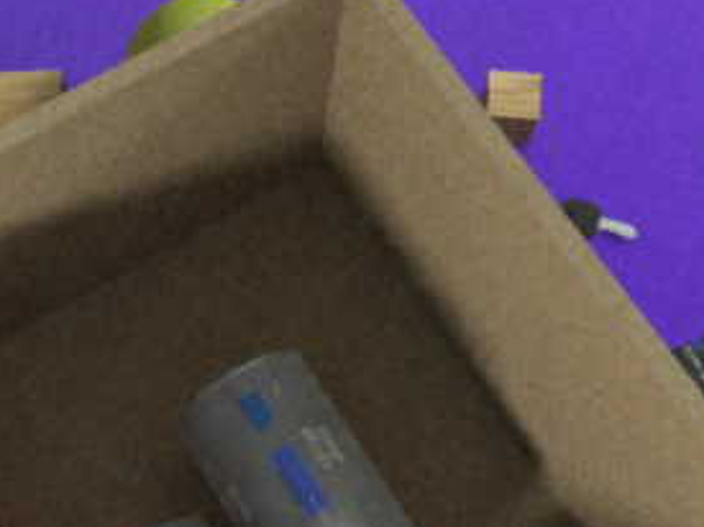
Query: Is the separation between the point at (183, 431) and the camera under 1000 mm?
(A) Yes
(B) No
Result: A
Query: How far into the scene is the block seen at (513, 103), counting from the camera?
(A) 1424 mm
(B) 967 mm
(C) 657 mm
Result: C
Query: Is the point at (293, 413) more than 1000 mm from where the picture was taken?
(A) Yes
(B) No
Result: B
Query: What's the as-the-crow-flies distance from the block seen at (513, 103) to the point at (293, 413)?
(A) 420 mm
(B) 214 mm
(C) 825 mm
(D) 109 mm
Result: B
